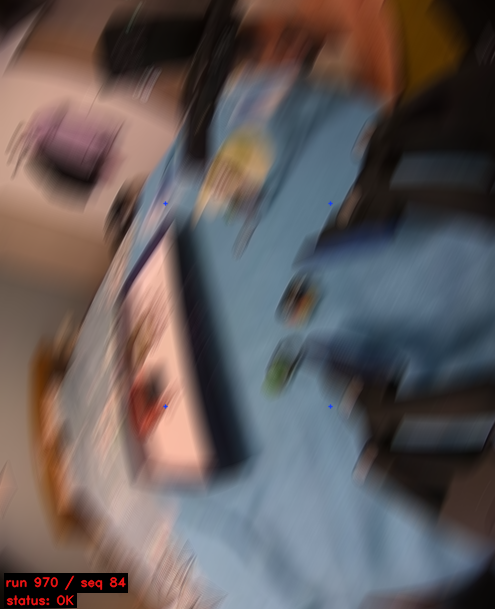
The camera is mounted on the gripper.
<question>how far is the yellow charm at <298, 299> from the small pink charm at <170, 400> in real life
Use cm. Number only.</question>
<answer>18.3</answer>
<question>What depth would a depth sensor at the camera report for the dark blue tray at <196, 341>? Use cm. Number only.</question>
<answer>20.3</answer>
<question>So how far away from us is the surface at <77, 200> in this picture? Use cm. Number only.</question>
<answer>143.5</answer>
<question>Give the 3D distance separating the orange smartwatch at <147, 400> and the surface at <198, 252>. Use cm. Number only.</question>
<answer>18.6</answer>
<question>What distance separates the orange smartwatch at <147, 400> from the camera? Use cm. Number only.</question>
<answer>24.1</answer>
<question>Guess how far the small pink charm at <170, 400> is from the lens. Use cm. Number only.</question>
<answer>23.6</answer>
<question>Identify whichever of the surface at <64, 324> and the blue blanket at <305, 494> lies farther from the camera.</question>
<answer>surface at <64, 324></answer>
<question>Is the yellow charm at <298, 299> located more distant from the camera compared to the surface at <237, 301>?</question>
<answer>No.</answer>
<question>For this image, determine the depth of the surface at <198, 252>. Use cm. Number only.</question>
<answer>26.5</answer>
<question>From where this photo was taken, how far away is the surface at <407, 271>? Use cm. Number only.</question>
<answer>10.8</answer>
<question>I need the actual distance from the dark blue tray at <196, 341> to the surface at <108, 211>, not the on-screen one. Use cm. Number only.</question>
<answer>200.2</answer>
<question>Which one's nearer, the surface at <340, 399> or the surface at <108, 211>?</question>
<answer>surface at <340, 399></answer>
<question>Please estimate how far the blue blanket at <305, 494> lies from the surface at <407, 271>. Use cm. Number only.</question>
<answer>15.6</answer>
